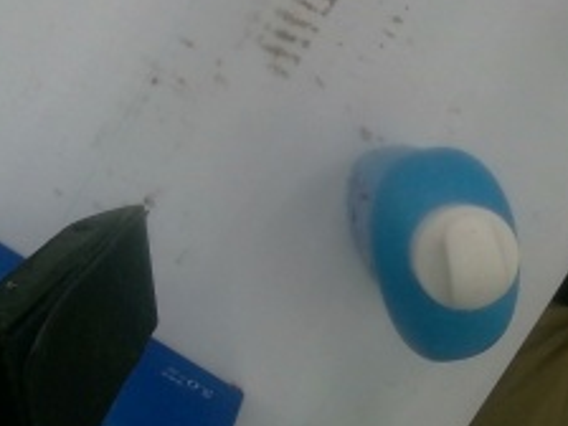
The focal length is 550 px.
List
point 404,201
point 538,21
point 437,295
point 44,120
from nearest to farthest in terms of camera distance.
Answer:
point 437,295, point 404,201, point 538,21, point 44,120

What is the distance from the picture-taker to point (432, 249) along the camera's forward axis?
164mm

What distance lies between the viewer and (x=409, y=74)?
13.56 inches

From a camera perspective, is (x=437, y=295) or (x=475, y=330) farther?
(x=475, y=330)

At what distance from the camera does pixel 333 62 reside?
1.136ft

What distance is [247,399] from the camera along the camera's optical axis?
37.0 centimetres

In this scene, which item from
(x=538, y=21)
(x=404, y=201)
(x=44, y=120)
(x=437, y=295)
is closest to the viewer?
(x=437, y=295)

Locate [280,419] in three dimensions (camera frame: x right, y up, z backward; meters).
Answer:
(-0.002, -0.136, -0.370)

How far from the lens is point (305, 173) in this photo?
1.162 ft

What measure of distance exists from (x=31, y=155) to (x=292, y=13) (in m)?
0.189

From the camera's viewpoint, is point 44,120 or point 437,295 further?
point 44,120

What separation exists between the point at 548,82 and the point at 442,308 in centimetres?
23.3

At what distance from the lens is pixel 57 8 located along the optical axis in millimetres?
354

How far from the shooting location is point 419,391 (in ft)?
1.195

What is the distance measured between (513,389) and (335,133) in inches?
12.59

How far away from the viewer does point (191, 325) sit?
368 millimetres

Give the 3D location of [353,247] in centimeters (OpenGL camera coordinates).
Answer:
(4.6, -2.2, -35.7)

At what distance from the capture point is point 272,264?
0.361 metres

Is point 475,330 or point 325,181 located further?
point 325,181

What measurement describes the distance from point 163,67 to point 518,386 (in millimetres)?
416

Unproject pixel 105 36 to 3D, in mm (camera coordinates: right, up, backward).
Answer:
(-112, 111, -354)

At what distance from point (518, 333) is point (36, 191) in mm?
328

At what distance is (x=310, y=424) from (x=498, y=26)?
0.288 m
